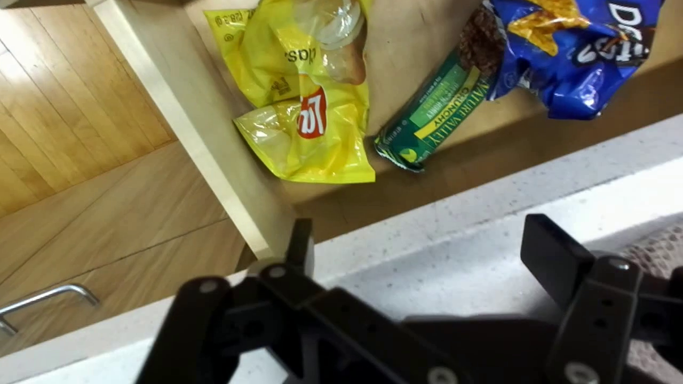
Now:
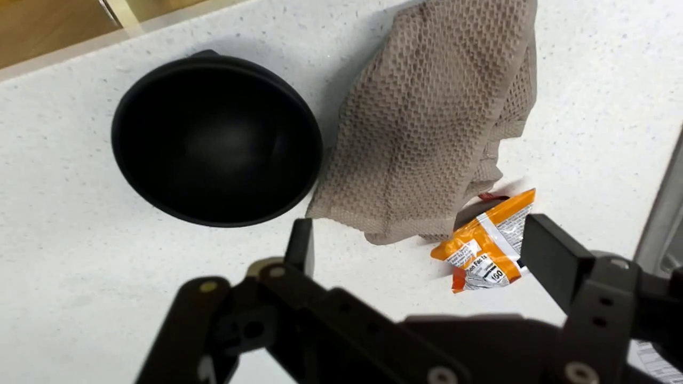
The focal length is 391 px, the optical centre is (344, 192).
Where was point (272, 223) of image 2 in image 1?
out of view
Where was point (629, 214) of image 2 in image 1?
out of view
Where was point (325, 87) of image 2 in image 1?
hidden
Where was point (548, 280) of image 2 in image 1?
on the gripper
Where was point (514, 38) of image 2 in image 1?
out of view
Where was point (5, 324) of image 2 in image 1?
out of view
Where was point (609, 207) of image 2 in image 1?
out of view
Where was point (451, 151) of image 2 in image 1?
out of view
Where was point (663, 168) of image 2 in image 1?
out of view
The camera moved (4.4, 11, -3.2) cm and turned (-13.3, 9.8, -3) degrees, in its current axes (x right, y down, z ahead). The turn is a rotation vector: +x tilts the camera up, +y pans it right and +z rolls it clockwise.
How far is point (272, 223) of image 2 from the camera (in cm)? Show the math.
Same point in image 1: out of view, so can't triangulate
Estimated depth ≈ 36.0 cm
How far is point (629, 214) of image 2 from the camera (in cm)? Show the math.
Same point in image 1: out of view, so can't triangulate
Estimated depth ≈ 44.2 cm
